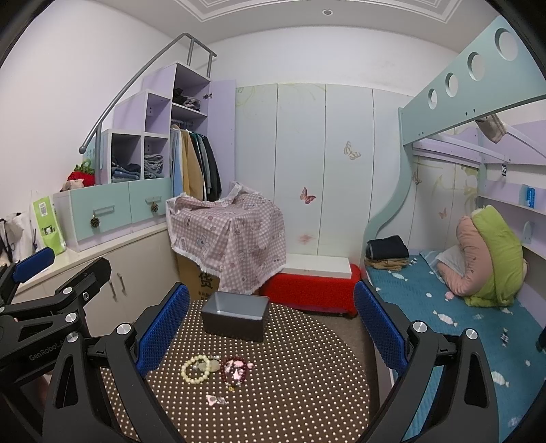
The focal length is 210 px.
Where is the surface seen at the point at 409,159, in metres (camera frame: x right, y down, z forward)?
(1.127, -0.545, 1.358)

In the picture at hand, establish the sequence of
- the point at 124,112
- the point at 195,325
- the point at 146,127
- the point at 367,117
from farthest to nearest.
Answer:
the point at 367,117
the point at 146,127
the point at 124,112
the point at 195,325

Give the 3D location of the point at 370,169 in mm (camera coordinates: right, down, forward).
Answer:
(814, -458, 1506)

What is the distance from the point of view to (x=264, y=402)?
26.7 cm

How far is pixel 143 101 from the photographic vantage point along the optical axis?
0.974 meters

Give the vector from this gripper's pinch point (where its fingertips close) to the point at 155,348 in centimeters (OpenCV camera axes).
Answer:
(-4.9, 1.5, -6.0)

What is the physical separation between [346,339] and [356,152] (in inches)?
55.74

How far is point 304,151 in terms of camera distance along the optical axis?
5.322 ft

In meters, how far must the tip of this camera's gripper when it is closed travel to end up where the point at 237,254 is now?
1.034

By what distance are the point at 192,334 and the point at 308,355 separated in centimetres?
27.1

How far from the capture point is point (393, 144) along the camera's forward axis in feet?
4.574

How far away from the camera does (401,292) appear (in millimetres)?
1047

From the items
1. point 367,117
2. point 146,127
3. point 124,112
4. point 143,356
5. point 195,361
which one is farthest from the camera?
point 367,117

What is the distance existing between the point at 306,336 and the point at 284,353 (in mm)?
75

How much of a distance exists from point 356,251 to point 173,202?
4.801 feet

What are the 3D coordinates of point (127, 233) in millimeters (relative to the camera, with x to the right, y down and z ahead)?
(-809, 36, 1008)

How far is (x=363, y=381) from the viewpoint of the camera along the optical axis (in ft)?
0.957

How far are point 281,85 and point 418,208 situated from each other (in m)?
1.579

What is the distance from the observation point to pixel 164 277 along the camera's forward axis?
3.901ft

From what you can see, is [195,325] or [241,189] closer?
[195,325]

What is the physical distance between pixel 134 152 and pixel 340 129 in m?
1.514

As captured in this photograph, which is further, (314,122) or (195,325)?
(314,122)

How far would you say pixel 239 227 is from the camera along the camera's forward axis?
44.79 inches

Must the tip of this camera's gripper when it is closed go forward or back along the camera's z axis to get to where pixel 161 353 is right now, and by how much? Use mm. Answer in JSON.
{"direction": "back", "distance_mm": 57}

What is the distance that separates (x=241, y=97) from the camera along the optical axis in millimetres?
1637

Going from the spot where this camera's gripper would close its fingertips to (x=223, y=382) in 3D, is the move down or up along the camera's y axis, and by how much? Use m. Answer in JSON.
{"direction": "down", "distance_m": 0.254}

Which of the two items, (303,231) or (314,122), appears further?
(303,231)
